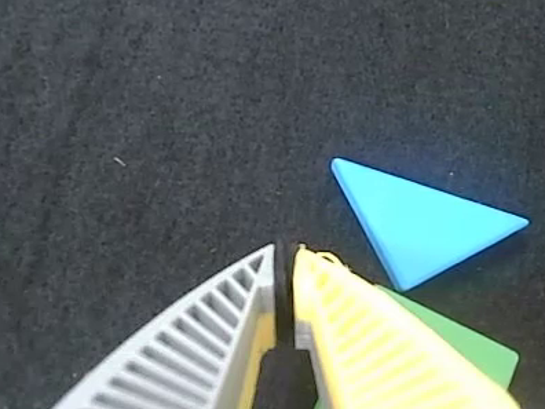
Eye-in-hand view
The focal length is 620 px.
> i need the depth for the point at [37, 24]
15.8 centimeters.
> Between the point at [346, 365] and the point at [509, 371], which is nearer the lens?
The point at [346, 365].
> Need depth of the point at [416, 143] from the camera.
14.9 centimeters.
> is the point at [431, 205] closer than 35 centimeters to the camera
Yes.
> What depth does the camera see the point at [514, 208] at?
14.5 centimeters.
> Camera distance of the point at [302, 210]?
14.7 centimeters.
